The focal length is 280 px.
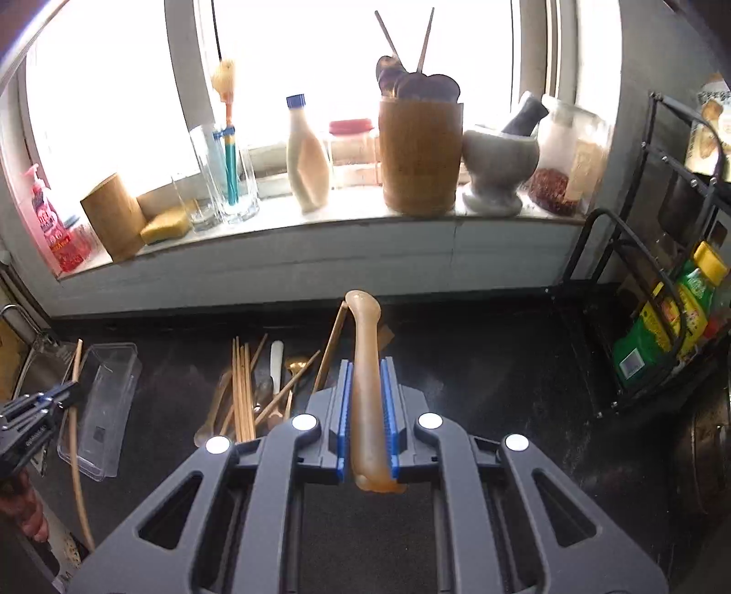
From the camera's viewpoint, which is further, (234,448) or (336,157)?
(336,157)

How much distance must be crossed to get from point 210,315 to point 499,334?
0.470m

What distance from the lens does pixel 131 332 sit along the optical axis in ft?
1.457

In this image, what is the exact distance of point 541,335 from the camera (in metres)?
0.381

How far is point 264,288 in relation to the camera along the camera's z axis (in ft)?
1.302

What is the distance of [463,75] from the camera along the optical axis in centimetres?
30.3

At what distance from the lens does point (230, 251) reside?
1.137 ft

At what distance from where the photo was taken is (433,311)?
41.4 cm

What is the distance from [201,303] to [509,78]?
632 mm

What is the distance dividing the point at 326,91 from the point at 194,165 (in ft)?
0.761

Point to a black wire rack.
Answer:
(640,320)

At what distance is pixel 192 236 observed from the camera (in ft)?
1.102

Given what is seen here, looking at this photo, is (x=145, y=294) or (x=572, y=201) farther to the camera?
(x=145, y=294)

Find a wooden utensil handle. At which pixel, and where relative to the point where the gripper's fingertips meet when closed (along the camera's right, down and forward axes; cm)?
[366,366], offset (-0.2, -0.9, -1.6)

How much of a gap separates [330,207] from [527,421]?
376mm

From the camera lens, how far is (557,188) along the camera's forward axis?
0.299 m

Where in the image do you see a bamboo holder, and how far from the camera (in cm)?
(421, 156), 25.6 cm

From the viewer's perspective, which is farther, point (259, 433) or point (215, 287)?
point (215, 287)

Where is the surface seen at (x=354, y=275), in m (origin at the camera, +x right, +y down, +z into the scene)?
(-0.017, -0.033, 0.382)

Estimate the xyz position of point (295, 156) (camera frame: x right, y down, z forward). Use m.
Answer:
(-0.082, -0.165, 0.285)
